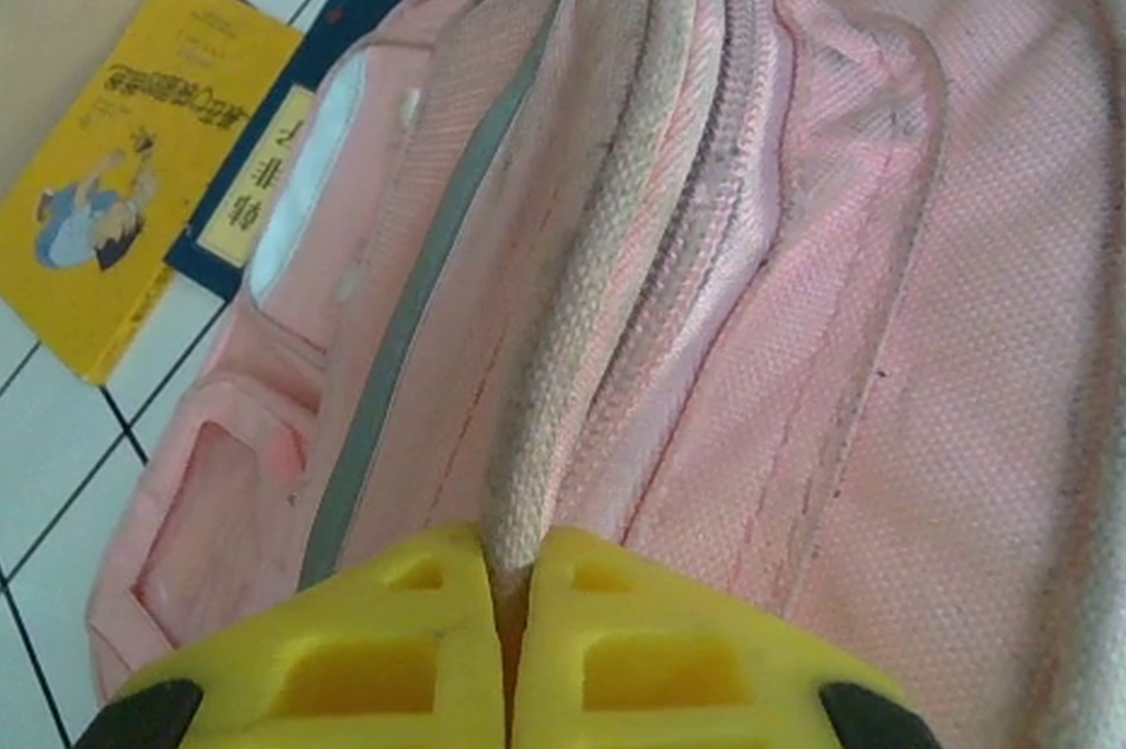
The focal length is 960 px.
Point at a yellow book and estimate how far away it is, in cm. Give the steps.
Position in the image: (78, 240)
Opposite edges: (31, 324), (240, 4)
Apparent span = sqrt((240 - 31)^2 + (324 - 4)^2) = 382 px
Physical span ≈ 20.6 cm
Distance from the camera = focal length * physical span / apparent span = 960 * 20.6 / 382 = 51.8 cm
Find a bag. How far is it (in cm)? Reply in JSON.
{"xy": [755, 230], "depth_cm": 11.4}
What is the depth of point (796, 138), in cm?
12.4
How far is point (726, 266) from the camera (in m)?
0.111
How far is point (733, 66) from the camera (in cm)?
10.9
